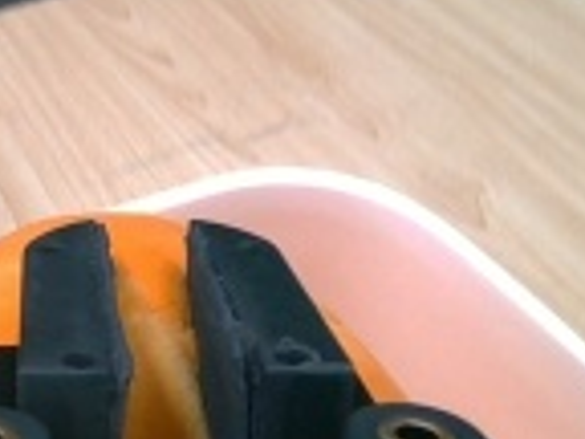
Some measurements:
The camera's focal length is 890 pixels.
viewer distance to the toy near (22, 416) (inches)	2.7
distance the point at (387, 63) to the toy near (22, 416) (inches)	16.5
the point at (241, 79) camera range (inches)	17.7
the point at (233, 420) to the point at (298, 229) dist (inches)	4.3
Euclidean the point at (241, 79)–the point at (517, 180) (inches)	5.3
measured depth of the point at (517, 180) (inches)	16.5
